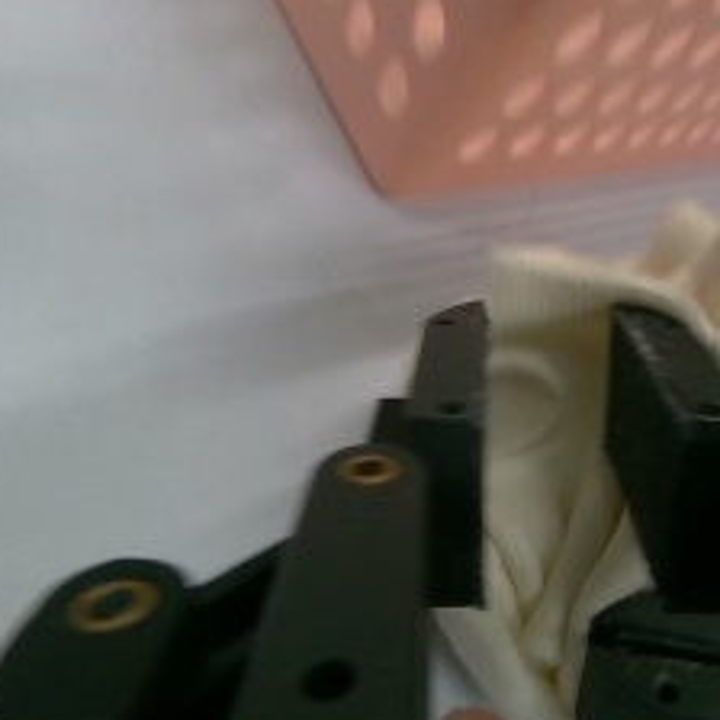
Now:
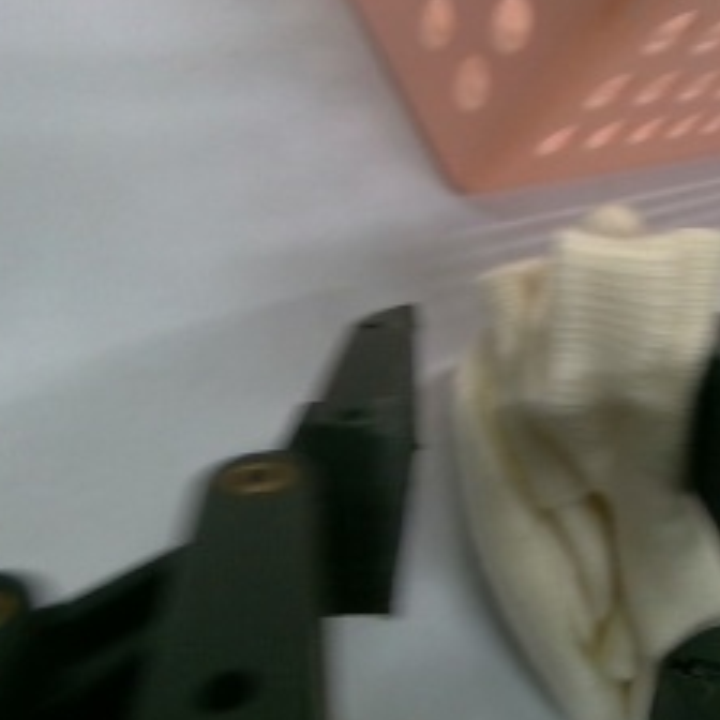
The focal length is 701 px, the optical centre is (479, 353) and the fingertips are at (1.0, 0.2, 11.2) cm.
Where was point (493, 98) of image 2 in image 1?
[413, 100]
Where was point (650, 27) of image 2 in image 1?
[561, 34]
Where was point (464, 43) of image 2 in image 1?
[384, 47]
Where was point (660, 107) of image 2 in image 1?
[581, 117]
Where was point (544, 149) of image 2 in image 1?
[467, 154]
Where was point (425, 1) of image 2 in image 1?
[347, 5]
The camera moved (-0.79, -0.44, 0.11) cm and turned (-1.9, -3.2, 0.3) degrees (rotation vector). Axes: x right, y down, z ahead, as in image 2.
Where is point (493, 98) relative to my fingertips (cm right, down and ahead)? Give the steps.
In image 1: (413, 100)
Lens distortion: small
With the camera's turn undone = (413, 100) rotated by (1.9, 3.2, -0.3) degrees = (450, 75)
Shift in x = 450 - 493 = -43 px
Pixels from centre = 450 - 479 = -29 px
Depth = (focal length * move right - pixels from centre * move ahead) / shift = (701 * (-0.79) - (-29) * 0.11) / (-43) = (-553.79 - (-3.19)) / (-43) = -550.6 / (-43) = 12.8 cm
Right of the camera = (x - centre x) * depth / focal length = (493 - 479) * 12.8 / 701 = 0.3 cm
Down from the camera = (y - centre y) * depth / focal length = (98 - 353) * 12.8 / 701 = -4.7 cm
From the fingertips = (right, down, depth) - fingertips = (0.3, -4.7, 12.8) - (1.0, 0.2, 11.2) = (-0.7, -4.9, 1.6) cm
Between the fingers? no
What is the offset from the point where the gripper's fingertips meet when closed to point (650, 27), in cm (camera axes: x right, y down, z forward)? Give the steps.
In image 1: (561, 34)
Lens distortion: small
With the camera's turn undone = (561, 34) rotated by (1.9, 3.2, -0.3) degrees = (601, 2)
Shift in x = 601 - 650 = -49 px
Pixels from centre = 601 - 479 = 122 px
Depth = (focal length * move right - pixels from centre * move ahead) / shift = (701 * (-0.79) - 122 * 0.11) / (-49) = (-553.79 - 13.42) / (-49) = -567.21 / (-49) = 11.6 cm
Right of the camera = (x - centre x) * depth / focal length = (650 - 479) * 11.6 / 701 = 2.8 cm
Down from the camera = (y - centre y) * depth / focal length = (27 - 353) * 11.6 / 701 = -5.4 cm
From the fingertips = (right, down, depth) - fingertips = (2.8, -5.4, 11.6) - (1.0, 0.2, 11.2) = (1.8, -5.6, 0.4) cm
Between the fingers? no
